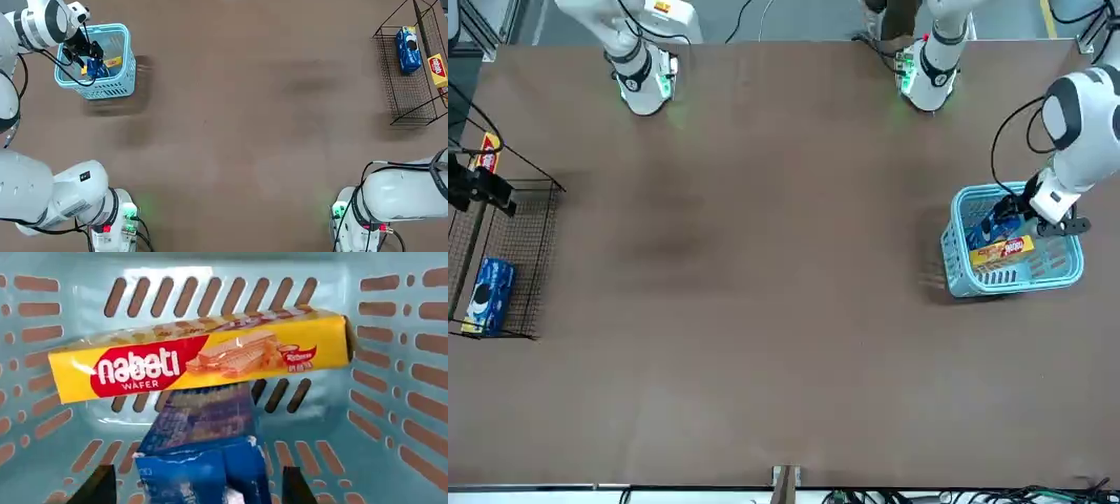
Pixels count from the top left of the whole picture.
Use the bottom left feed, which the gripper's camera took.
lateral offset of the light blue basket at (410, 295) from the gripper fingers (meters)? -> right: 0.134 m
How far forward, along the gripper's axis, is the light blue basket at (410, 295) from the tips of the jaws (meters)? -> 0.063 m
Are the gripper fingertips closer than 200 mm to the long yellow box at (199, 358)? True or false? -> true
